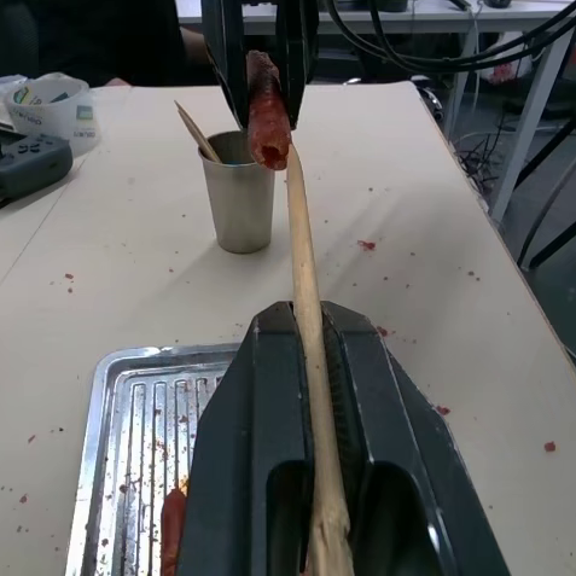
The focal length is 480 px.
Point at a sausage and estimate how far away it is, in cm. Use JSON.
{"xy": [268, 120], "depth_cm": 15.0}
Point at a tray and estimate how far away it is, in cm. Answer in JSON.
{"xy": [151, 394], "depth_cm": 27.8}
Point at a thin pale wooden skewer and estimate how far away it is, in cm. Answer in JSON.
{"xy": [327, 548], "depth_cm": 6.1}
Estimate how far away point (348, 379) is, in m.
0.069
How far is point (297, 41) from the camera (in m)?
0.164
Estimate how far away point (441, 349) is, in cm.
30.4
